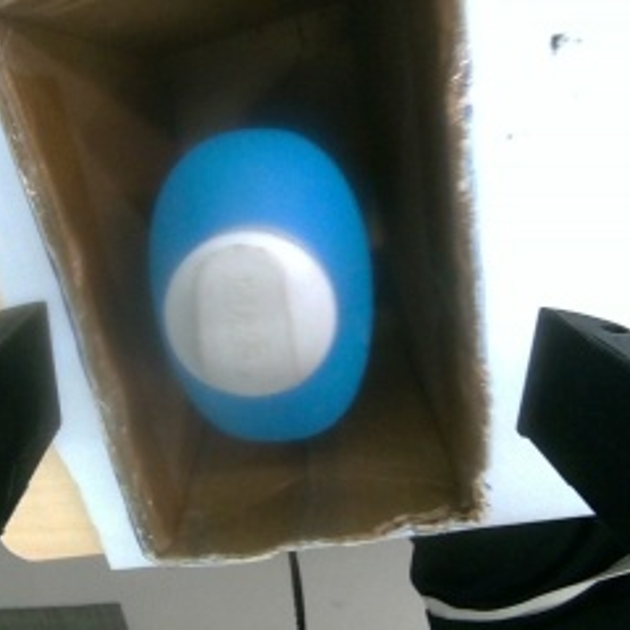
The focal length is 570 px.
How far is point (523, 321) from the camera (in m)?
0.295
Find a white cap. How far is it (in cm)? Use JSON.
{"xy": [253, 295], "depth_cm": 9.9}
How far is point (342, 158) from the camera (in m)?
0.274
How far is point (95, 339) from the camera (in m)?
0.147
